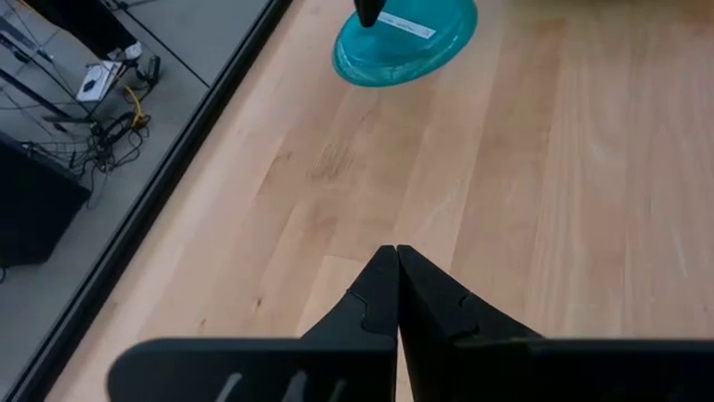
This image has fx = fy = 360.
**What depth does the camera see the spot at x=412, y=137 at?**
Approx. 11.9 in.

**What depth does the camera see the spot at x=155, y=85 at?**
Approx. 100.6 in.

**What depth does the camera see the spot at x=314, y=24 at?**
Approx. 17.8 in.

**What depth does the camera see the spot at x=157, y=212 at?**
Approx. 14.6 in.

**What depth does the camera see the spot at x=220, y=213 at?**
Approx. 13.3 in.

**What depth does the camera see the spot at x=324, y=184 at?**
Approx. 12.3 in.

